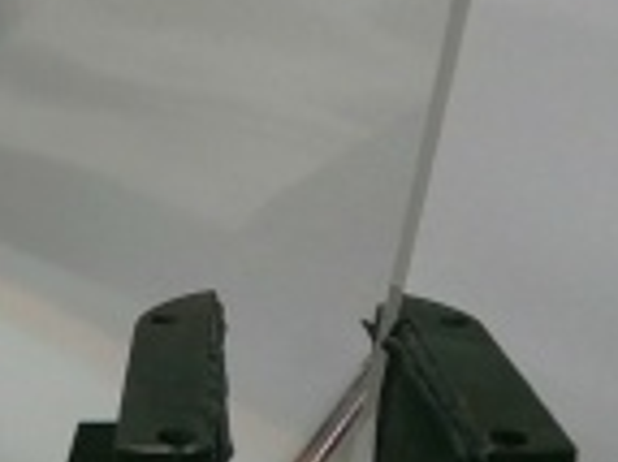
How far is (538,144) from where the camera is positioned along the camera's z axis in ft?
0.72

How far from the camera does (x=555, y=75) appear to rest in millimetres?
234

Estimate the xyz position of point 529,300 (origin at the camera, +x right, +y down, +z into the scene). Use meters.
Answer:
(0.043, 0.014, 0.189)

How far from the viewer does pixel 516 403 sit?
0.08m

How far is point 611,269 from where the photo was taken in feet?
0.64

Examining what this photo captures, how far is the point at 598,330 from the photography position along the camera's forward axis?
0.604 feet

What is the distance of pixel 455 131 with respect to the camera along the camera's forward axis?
0.22m

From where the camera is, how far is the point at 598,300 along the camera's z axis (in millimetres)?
189

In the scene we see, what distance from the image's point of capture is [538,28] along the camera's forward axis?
24.7 centimetres

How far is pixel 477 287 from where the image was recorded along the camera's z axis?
191mm
